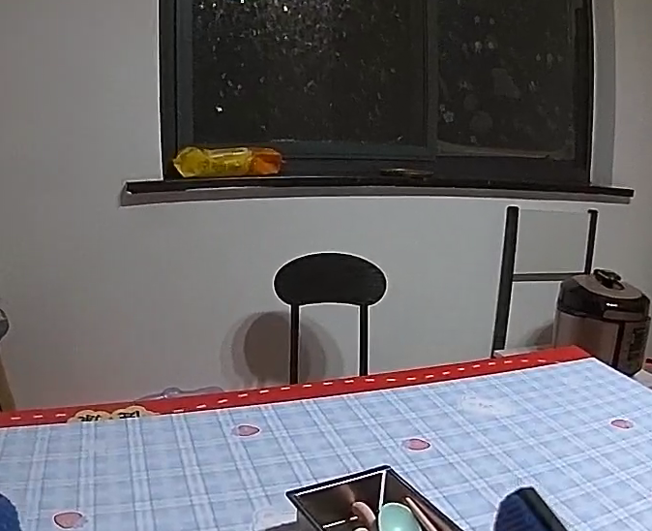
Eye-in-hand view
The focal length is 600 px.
Question: What is the depth value of pixel 254,334 in feet?
Answer: 4.9 ft

Question: Range to pixel 405,346 in feet?
Answer: 5.4 ft

Question: Is pixel 379,371 or pixel 308,419 the nearer one?
Answer: Pixel 308,419

Question: what depth is pixel 301,521 at
(in feet)
Answer: 1.4 ft

